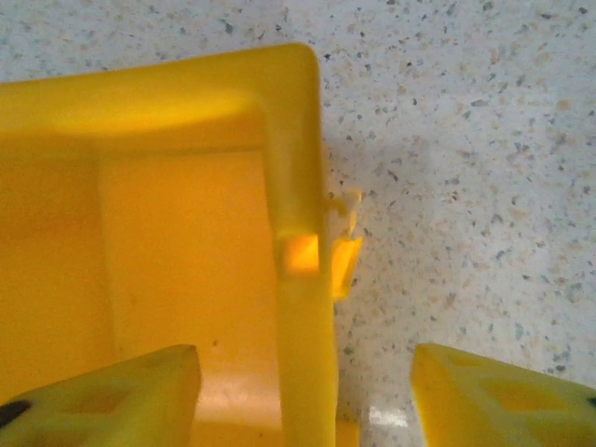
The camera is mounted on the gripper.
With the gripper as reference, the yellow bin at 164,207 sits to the left.
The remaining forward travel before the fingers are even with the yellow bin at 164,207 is 7.0 centimetres.
